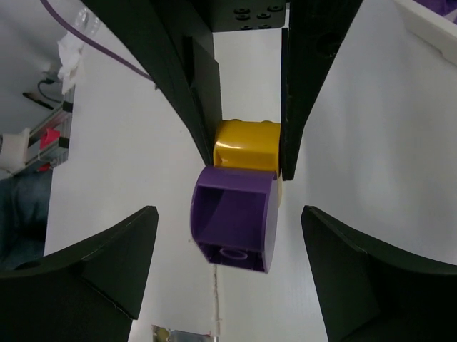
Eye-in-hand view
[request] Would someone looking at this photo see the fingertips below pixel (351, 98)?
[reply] yes
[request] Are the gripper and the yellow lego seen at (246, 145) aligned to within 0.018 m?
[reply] no
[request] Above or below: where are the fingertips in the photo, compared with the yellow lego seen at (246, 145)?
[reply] below
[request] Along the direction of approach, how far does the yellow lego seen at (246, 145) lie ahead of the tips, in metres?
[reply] 0.015 m
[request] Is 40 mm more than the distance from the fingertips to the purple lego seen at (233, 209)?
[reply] yes
